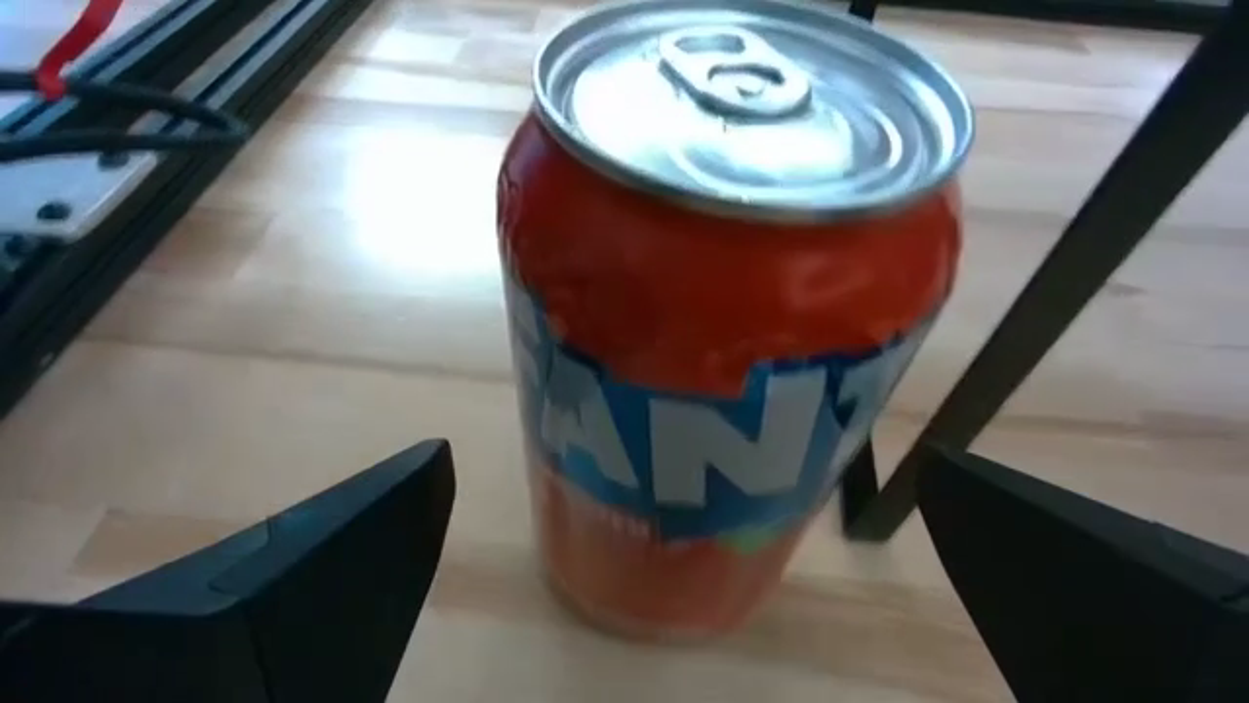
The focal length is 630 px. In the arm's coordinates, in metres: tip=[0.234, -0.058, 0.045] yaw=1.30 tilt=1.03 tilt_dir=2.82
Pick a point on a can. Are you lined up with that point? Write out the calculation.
Can: pixel (732, 311)
Where the gripper would land if it went straight down: (688, 468)
Offset right in the picture ≈ -0.002 m
Offset up in the picture ≈ -0.004 m
Picture right, in the arm's axes = (cos(yaw), sin(yaw)) = (cos(1.30), sin(1.30)) = (0.267, 0.964)
Picture up, in the arm's axes = (-sin(yaw), cos(yaw)) = (-0.964, 0.267)
Move = offset right · picture right + offset up · picture up = -0.002 · (0.267, 0.964) + (-0.004) · (-0.964, 0.267) = (0.003, -0.003) m
New position = tip + move = (0.234, -0.058) + (0.003, -0.003) = (0.237, -0.061) m
Length of the move = √(0.003² + (-0.003)²) = 0.004 m
Lined up (within 0.02 m)? 0.004 < 0.02, so yes
